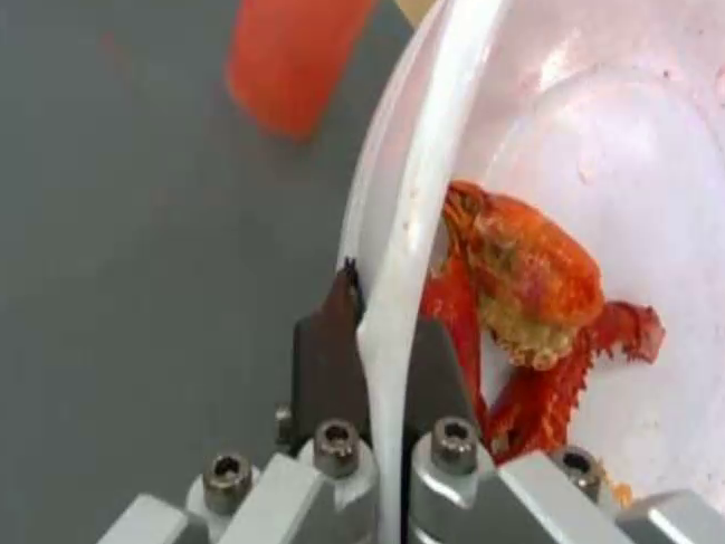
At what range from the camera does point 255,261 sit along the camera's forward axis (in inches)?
10.62

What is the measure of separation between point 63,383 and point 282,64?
15.3 centimetres

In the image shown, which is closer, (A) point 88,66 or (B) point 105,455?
(B) point 105,455

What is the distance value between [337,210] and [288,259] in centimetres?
5.1

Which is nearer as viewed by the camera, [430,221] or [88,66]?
[430,221]

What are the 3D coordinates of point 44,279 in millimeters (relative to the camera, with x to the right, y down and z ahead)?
(-129, 2, 208)

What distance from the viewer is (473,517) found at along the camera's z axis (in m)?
0.088

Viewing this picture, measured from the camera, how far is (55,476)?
0.176 meters

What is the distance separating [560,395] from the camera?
0.180 m

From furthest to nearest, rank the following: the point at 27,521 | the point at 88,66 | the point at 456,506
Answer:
the point at 88,66 → the point at 27,521 → the point at 456,506

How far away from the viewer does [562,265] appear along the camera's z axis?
16.5 centimetres

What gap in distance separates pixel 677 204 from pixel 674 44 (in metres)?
0.040

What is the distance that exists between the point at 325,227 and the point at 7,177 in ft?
0.522

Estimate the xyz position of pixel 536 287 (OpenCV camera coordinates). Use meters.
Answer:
(0.050, 0.004, 0.164)

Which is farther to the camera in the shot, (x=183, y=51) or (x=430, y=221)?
(x=183, y=51)

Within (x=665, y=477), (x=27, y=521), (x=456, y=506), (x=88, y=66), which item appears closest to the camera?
(x=456, y=506)

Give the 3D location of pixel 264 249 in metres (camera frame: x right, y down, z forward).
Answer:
(-0.051, -0.009, 0.277)

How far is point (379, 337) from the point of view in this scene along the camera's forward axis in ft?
0.348

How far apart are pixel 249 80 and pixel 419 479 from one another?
22.6cm

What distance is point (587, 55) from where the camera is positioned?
181 millimetres

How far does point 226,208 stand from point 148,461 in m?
0.114

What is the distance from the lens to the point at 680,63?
0.186 metres

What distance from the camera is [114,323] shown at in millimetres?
215
